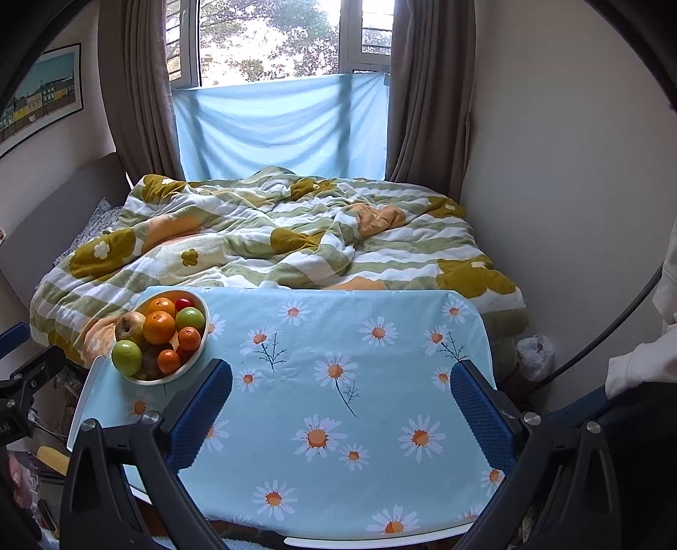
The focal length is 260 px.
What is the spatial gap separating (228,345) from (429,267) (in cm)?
57.8

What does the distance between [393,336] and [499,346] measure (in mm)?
414

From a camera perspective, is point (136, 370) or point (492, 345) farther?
point (492, 345)

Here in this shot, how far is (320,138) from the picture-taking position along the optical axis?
1.35 meters

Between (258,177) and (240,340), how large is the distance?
1098 millimetres

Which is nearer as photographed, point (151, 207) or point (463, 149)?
point (151, 207)

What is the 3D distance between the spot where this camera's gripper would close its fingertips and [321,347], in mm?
272

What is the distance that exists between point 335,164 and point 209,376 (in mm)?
1593

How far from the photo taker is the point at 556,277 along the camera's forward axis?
0.61 metres

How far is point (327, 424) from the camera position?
1.008ft

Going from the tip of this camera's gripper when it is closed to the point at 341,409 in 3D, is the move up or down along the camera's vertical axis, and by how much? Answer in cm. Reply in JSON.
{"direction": "down", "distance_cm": 12.5}

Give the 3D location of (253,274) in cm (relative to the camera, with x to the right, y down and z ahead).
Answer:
(-25.9, -4.4, 75.9)

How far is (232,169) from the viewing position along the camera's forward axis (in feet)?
4.73

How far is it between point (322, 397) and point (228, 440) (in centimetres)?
14.6

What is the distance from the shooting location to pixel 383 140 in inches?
54.14

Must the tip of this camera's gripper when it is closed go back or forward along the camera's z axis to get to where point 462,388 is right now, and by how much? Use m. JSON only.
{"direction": "back", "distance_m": 0.027}

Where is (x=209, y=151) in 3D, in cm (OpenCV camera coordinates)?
(-82.8, -87.9, 134.4)

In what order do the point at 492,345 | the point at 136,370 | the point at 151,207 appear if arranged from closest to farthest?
the point at 136,370, the point at 492,345, the point at 151,207

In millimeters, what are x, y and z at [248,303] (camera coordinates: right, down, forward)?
(-164, 26, 454)

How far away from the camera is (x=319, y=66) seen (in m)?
1.06

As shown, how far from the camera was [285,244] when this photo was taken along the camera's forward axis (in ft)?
2.72

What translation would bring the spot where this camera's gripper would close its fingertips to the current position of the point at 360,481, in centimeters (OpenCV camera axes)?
(2.6, 19.6, 12.2)

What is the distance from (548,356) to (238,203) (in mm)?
1286

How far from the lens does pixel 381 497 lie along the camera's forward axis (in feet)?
0.77

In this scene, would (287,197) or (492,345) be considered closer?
(492,345)

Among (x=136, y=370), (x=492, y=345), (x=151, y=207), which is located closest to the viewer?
(x=136, y=370)

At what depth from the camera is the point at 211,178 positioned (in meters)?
1.47
